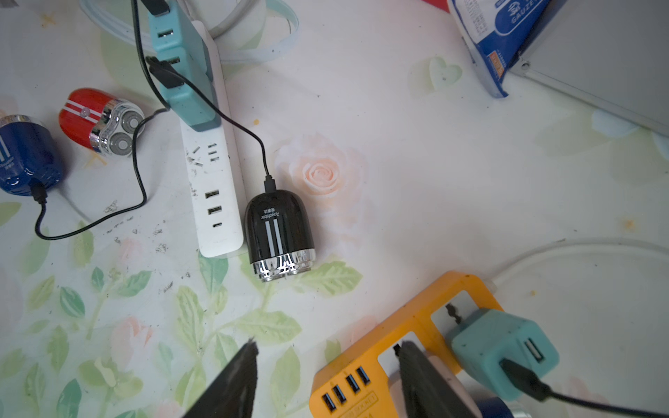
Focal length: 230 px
Operator: Hey, is the hand aimed at the orange power strip at pixel x=349, y=389 to within about 4 cm?
Robot: No.
Operator: Please report the up or down distance, in the wrist camera image, between the gripper's pointing line and the white power strip at pixel x=210, y=147. Use a full sentence.
Robot: The gripper's vertical error to the white power strip at pixel x=210, y=147, expressed in its own frame, is 4.6 cm up.
Operator: whats the distance to the teal charger at pixel x=496, y=335 from the gripper fingers
Use a full sentence.
Robot: The distance from the fingertips to the teal charger at pixel x=496, y=335 is 10.6 cm.
